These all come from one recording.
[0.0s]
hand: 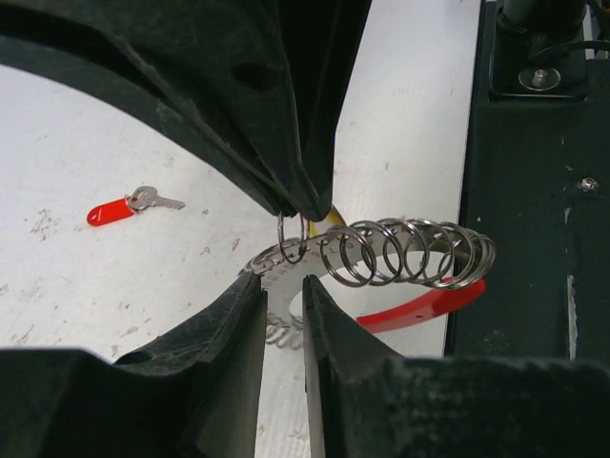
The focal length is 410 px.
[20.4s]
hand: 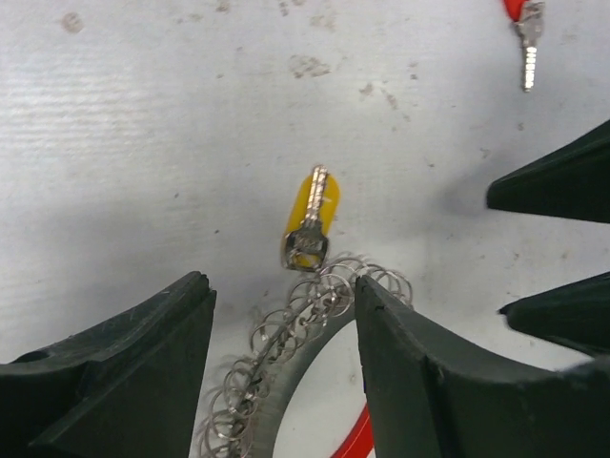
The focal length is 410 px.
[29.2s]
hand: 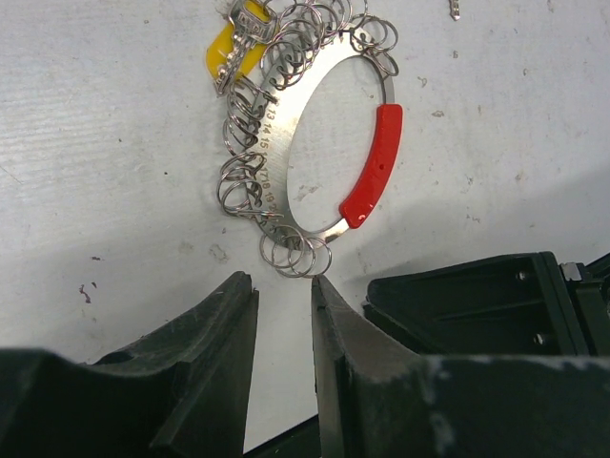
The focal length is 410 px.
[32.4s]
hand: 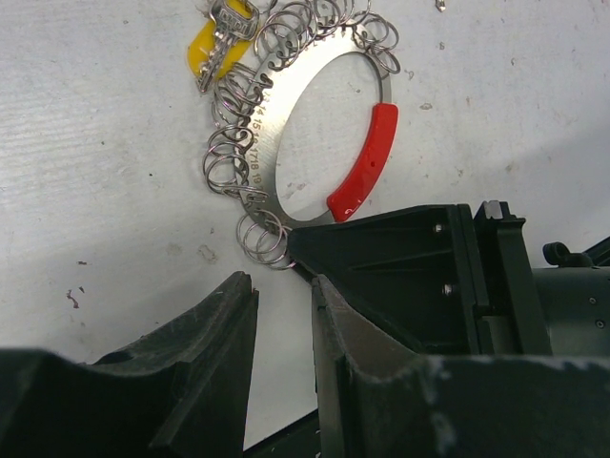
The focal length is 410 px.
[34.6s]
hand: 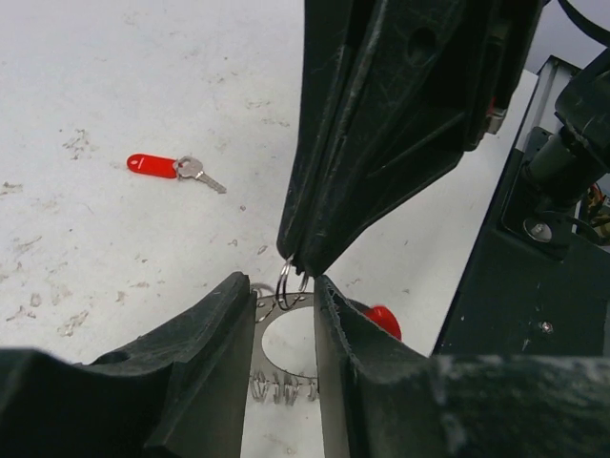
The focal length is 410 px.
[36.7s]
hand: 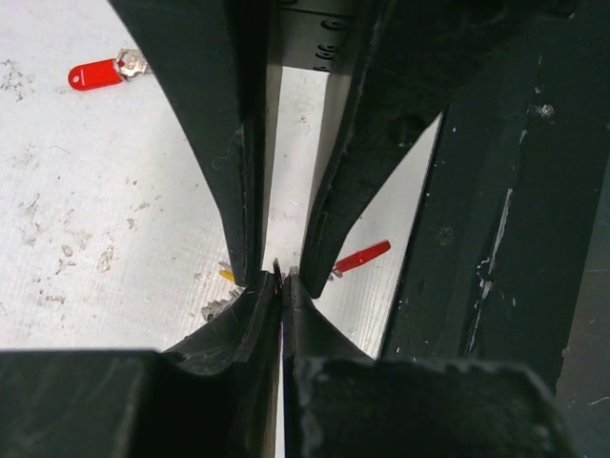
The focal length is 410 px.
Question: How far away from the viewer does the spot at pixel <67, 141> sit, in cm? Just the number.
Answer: 33.1

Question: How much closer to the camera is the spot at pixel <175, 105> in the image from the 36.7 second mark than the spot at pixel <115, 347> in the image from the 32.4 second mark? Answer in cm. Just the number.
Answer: 9.4

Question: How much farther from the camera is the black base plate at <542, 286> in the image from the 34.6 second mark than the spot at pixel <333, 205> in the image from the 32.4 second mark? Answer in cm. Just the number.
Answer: 14.3

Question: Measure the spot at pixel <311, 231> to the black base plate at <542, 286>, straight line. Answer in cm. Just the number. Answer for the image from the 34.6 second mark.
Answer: 33.0

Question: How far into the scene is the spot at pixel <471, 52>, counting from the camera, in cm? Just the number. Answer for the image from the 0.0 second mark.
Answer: 37.9

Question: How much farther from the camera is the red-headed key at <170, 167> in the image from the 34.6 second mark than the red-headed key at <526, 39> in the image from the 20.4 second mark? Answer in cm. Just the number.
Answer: 10.0

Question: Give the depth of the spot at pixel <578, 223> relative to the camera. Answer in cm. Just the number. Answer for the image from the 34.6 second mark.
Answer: 41.3

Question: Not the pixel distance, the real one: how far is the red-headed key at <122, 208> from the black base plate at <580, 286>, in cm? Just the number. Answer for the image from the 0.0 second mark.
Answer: 34.5

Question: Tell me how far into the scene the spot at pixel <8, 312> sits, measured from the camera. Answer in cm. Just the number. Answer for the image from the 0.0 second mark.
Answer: 32.1

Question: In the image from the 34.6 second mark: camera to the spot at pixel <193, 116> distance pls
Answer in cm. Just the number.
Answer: 41.4

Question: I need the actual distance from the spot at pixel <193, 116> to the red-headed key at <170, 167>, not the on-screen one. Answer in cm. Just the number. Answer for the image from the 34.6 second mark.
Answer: 7.7

